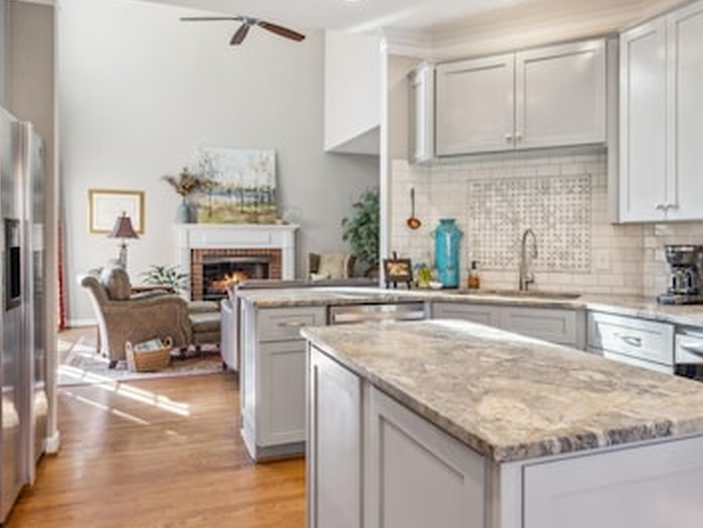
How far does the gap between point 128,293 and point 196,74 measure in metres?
4.48

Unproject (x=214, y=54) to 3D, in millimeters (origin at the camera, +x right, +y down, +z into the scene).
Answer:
(-2060, -3164, 8890)

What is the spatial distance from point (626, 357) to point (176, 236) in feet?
22.9

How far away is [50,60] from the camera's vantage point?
3.22 m

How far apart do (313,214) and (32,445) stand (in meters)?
6.61

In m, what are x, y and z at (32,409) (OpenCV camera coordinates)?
(-1.52, 0.69, 2.90)

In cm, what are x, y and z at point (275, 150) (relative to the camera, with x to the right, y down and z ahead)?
(-115, -175, 908)

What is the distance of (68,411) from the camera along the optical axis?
4.25m

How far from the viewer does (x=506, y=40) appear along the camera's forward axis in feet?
12.4

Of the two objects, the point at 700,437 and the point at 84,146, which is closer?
the point at 700,437

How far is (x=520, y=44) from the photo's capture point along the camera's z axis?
372cm

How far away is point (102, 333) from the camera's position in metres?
5.63

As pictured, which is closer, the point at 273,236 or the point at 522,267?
the point at 522,267

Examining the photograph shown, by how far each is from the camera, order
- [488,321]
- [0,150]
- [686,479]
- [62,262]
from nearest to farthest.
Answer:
[686,479], [0,150], [488,321], [62,262]

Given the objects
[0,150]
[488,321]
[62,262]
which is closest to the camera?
[0,150]

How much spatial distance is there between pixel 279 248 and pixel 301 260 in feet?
1.42

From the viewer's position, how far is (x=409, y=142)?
4.10 m

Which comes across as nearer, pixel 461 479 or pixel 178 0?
pixel 461 479

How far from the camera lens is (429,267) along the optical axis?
409 cm

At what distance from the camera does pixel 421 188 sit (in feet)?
13.5

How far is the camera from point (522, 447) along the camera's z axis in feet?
3.10

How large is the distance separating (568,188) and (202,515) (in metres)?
2.78

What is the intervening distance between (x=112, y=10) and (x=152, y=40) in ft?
2.10
